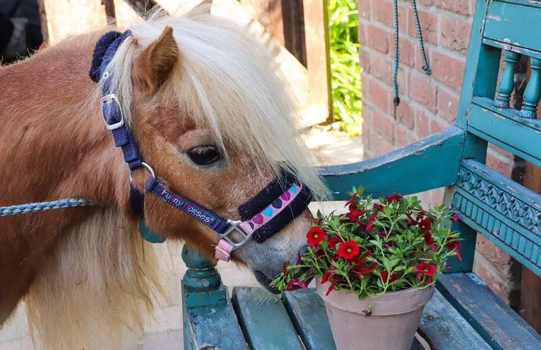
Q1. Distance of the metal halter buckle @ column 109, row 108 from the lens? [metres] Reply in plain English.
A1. Around 1.42m.

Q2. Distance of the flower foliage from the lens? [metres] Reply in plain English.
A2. Around 1.37m.

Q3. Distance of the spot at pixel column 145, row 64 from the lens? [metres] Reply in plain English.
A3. Around 1.39m.

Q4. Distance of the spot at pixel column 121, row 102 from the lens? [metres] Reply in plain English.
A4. Around 1.42m.

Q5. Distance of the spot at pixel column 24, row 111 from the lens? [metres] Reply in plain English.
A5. Around 1.48m.

